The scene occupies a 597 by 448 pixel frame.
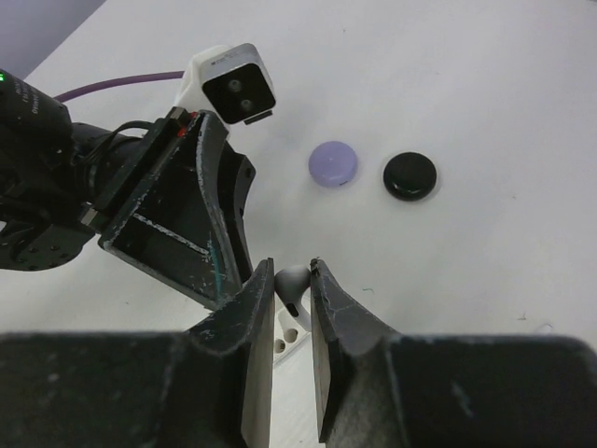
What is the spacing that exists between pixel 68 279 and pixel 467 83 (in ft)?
1.581

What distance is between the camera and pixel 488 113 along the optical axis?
0.363 metres

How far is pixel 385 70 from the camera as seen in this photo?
0.409 meters

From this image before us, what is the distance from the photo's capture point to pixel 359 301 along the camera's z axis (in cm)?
32.4

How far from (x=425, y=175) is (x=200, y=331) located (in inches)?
11.88

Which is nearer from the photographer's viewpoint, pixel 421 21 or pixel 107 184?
pixel 107 184

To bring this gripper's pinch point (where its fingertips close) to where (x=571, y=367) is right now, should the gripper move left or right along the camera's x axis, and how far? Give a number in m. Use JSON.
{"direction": "right", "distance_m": 0.026}

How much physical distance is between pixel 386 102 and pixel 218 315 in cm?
36.1

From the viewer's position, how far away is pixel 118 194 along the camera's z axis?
0.205m

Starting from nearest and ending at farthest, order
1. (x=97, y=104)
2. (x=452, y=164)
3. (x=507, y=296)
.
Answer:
(x=507, y=296) < (x=452, y=164) < (x=97, y=104)

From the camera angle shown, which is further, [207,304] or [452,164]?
[452,164]

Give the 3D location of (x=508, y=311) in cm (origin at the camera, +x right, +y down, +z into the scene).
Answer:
(17.2, 7.0, 29.5)

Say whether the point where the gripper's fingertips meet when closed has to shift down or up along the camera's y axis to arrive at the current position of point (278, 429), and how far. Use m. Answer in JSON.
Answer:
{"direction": "down", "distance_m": 0.153}

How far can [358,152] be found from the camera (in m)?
0.379

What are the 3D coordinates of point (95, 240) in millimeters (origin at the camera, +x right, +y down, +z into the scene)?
(-231, 17, 412)

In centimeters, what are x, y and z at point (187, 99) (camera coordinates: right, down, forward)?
(-7.2, -8.2, 23.7)

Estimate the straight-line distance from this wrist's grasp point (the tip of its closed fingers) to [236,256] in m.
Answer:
0.068

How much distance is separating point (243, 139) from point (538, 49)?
0.327 metres

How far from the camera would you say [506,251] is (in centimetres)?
31.2

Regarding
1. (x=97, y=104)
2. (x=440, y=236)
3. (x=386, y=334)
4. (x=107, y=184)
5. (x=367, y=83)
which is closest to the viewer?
(x=386, y=334)

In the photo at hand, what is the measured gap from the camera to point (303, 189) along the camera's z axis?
377mm

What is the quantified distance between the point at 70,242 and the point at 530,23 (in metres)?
0.497

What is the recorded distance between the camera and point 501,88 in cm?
37.0

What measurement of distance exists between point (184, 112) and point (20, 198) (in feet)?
0.412

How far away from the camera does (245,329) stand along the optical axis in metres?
0.079

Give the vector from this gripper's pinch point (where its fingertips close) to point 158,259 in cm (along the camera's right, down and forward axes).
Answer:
(-7.4, 0.2, 4.7)

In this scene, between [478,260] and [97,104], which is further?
[97,104]
